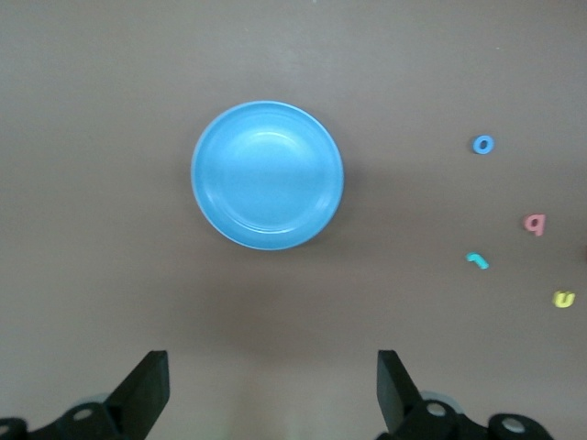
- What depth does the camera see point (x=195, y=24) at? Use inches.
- Around 17.1 inches
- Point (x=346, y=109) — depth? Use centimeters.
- Around 46.2 centimeters
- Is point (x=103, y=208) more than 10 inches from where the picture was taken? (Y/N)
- Y
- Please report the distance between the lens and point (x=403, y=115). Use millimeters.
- Around 462 millimeters
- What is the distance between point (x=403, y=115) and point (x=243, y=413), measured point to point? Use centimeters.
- Around 54.8 centimeters
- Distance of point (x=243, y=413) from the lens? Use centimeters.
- Around 61.4 centimeters
